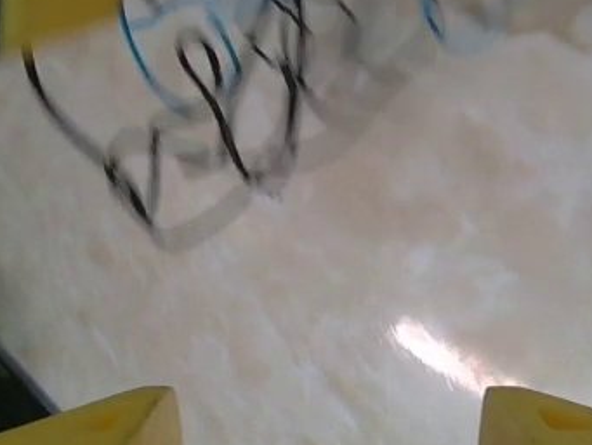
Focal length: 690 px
Question: Which one is more distant from the lens: the surface at (77, 327) or the surface at (568, 155)? Answer in a sentence.
Answer: Between the surface at (77, 327) and the surface at (568, 155), the greater distance from the camera belongs to the surface at (77, 327).

Question: What's the camera's distance to the surface at (585, 272)? Answer in a sentence.
Answer: Along the camera's viewing axis, the surface at (585, 272) is 0.205 m out.

Question: How much larger is the depth of the surface at (54, 378) than that of the surface at (537, 214)? Answer in a sentence.
Answer: The additional distance from the camera to the surface at (54, 378), beyond the surface at (537, 214), is 0.188 m.

Question: So is the surface at (563, 166) further from the camera than 0.5 m, would you say?
Answer: No

Question: Let me check the distance from the surface at (77, 327) to the surface at (440, 54). Answer in a sentence.
Answer: The straight-line distance between the surface at (77, 327) and the surface at (440, 54) is 0.255 m.

